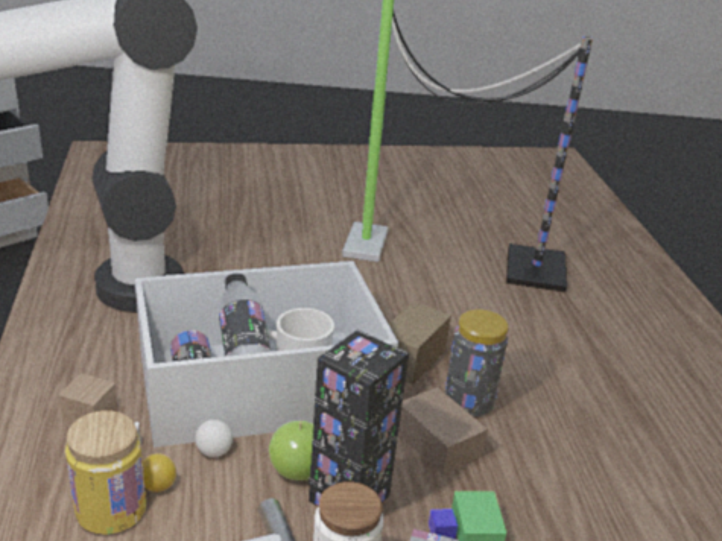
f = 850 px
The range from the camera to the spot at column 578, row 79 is 1.296 m.
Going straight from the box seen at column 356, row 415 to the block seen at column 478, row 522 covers 0.193 m.
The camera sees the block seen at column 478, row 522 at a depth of 0.918 m.
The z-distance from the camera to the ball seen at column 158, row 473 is 0.932 m.
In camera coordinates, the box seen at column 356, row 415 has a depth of 0.857 m.
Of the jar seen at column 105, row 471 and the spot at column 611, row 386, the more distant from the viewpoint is the spot at column 611, row 386.
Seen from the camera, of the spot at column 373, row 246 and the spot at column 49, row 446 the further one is the spot at column 373, row 246.
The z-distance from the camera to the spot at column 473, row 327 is 1.063 m.
